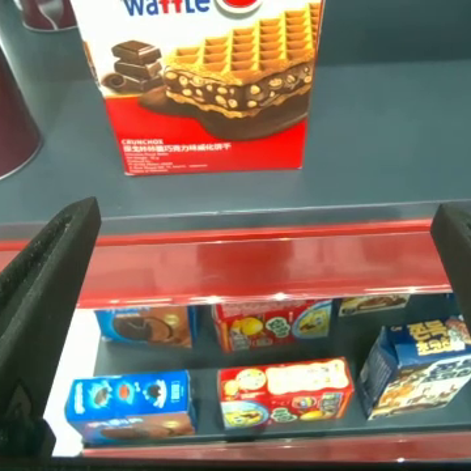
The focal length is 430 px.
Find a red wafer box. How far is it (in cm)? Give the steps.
Position in the image: (285, 393)
Edge pixels: (220, 400), (353, 386)
Size in the image = √((353 - 220)² + (400 - 386)²) = 134 px
Physical size ≈ 14.5 cm
Distance = focal length · physical size / size in the image = 430 · 14.5 / 134 = 46.5 cm
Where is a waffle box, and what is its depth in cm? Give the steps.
Position in the image: (203, 63)
Edge pixels: (100, 87), (312, 87)
Size in the image = 312 - 100 = 212 px
Physical size ≈ 9.7 cm
Distance = focal length · physical size / size in the image = 430 · 9.7 / 212 = 19.7 cm
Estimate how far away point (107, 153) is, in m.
0.245
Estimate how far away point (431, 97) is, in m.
0.265
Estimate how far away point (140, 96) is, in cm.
19.8
